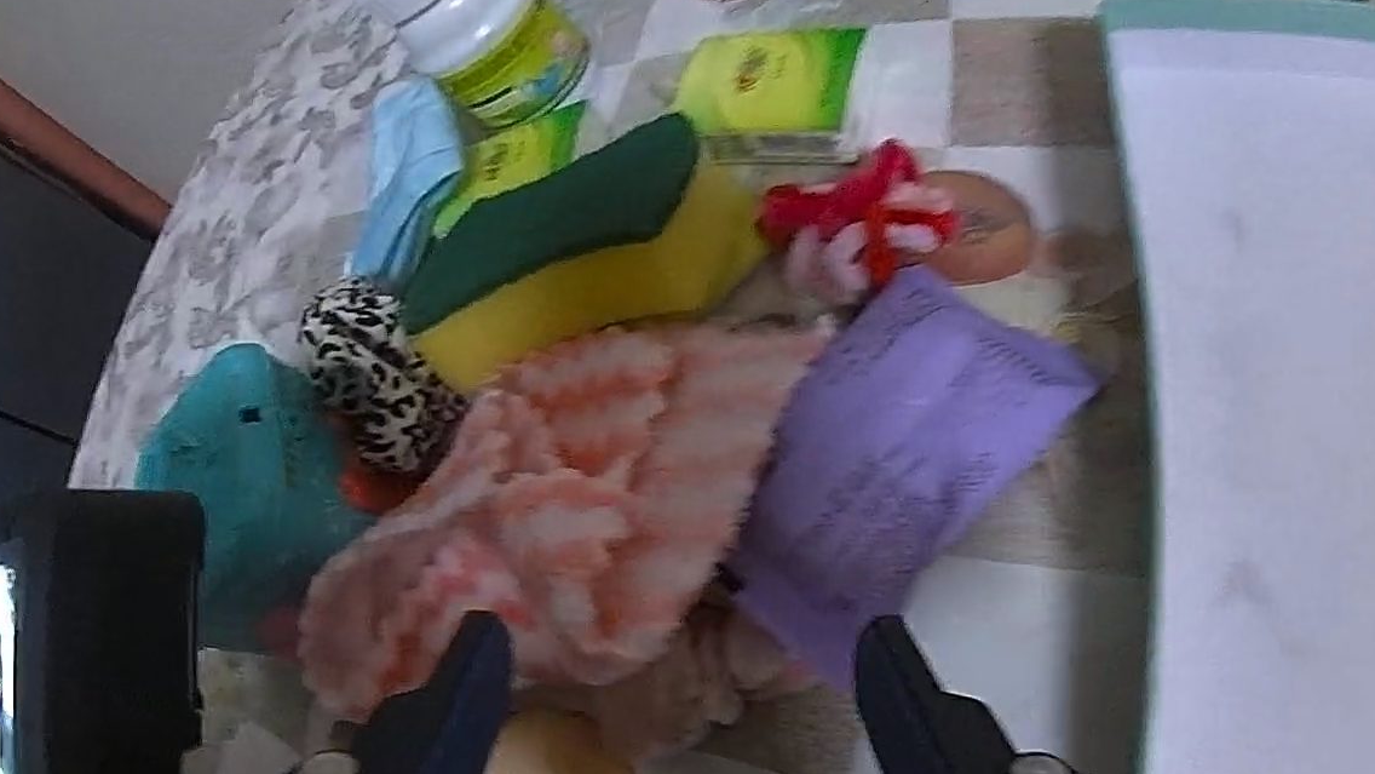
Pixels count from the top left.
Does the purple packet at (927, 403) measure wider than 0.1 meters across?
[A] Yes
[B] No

B

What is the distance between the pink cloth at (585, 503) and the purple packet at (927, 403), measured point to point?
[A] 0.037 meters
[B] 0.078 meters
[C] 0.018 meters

B

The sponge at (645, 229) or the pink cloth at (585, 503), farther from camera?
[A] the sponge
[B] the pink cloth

A

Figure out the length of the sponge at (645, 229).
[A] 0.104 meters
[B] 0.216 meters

A

